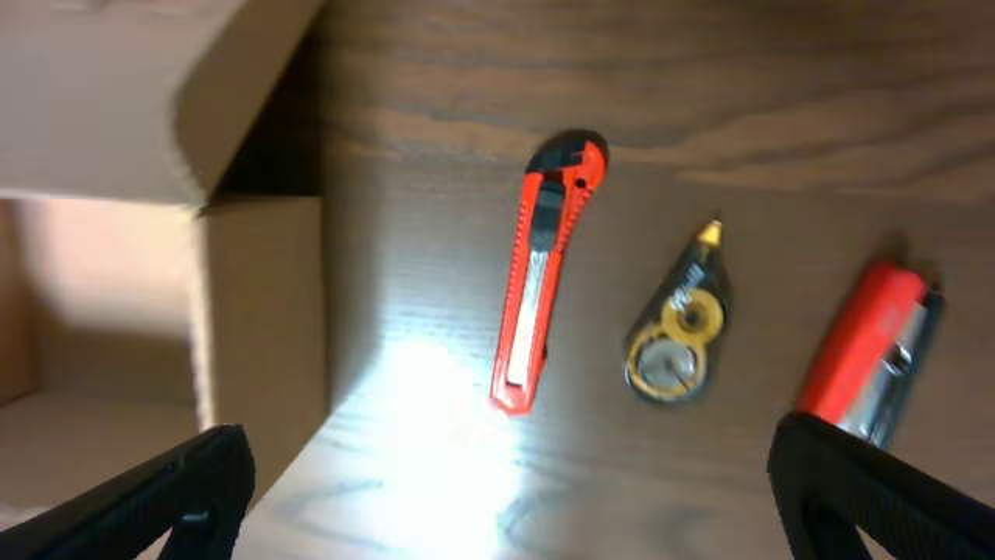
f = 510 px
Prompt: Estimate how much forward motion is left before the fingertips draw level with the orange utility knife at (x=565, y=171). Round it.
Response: The orange utility knife at (x=565, y=171) is 0.17 m ahead.

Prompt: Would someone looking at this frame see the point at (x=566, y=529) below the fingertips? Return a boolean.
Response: True.

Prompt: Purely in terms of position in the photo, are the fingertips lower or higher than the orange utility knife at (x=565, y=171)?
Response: The fingertips are lower in the photo.

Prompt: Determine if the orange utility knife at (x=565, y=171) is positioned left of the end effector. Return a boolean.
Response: False

